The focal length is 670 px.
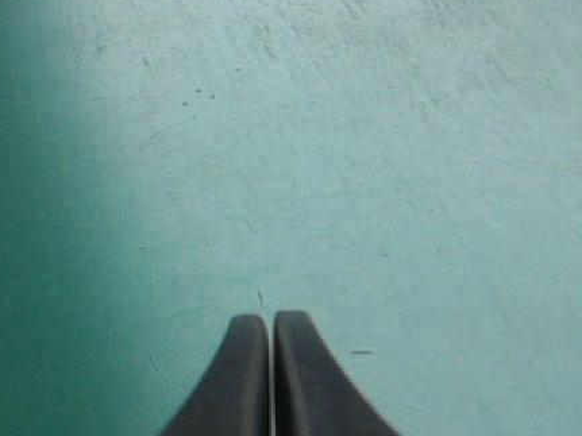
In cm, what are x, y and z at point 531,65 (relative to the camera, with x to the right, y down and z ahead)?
(14.4, -9.2, 40.6)

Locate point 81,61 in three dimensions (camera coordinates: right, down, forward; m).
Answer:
(-0.130, -0.097, 0.406)

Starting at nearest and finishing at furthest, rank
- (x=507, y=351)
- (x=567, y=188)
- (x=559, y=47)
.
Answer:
(x=507, y=351)
(x=567, y=188)
(x=559, y=47)

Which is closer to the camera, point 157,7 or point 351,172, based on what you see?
point 351,172

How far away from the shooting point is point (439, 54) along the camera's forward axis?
0.412 meters

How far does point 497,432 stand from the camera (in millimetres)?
268

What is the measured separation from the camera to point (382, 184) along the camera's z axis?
0.346 metres

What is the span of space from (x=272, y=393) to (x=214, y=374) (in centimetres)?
1.3

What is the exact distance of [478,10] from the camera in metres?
0.441

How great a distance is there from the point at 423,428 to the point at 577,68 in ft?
0.816

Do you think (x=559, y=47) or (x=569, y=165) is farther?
(x=559, y=47)

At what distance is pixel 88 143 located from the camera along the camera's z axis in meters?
0.362

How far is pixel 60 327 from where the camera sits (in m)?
0.293

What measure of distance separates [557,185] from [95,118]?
0.824ft

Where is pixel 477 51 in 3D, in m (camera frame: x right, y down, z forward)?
(0.114, -0.103, 0.414)

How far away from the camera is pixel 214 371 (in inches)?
3.74

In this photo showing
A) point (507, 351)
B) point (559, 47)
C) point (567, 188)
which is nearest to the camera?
point (507, 351)

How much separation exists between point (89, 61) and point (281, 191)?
0.159m

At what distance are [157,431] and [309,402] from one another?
0.646 feet

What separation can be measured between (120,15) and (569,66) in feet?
0.931

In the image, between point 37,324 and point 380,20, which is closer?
point 37,324

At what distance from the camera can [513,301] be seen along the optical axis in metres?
0.305

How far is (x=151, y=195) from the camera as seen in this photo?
340mm
